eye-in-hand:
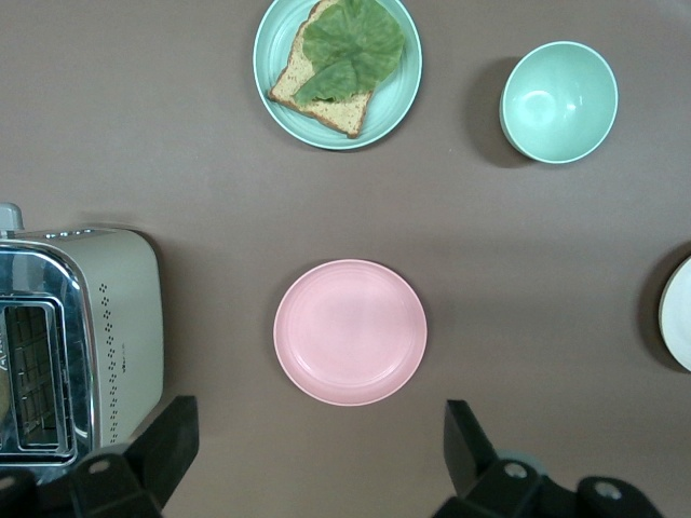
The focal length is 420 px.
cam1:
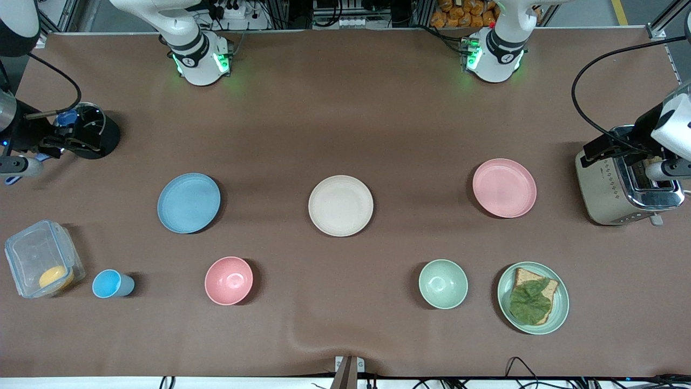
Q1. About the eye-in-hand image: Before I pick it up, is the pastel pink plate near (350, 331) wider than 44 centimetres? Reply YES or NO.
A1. NO

